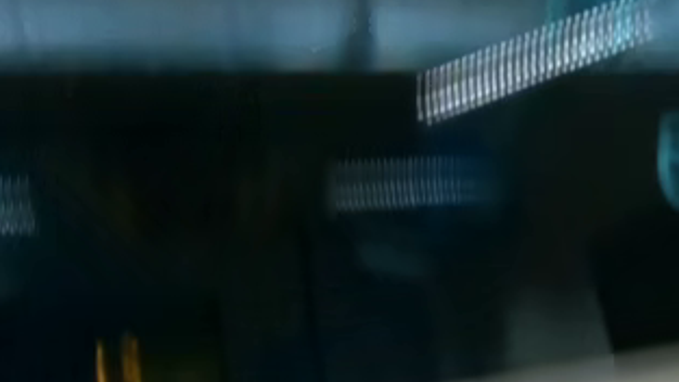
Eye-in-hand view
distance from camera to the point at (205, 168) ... 92cm
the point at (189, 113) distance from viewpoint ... 96cm
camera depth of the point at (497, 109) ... 100cm
